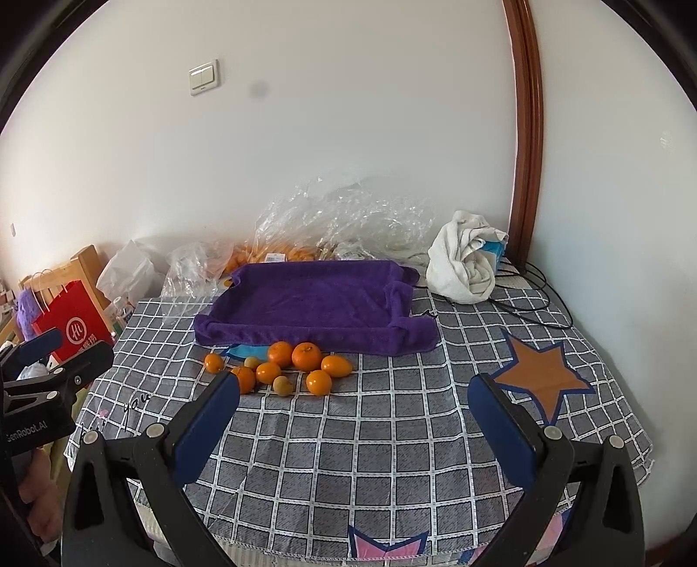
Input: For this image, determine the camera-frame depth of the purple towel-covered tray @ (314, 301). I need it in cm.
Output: Approximately 49.8 centimetres.
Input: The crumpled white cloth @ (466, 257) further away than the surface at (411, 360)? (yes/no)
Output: Yes.
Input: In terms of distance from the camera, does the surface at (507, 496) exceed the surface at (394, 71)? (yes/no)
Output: No.
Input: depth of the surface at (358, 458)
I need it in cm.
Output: Approximately 25.9 centimetres.
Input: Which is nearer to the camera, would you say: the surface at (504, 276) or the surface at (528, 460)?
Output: The surface at (528, 460).
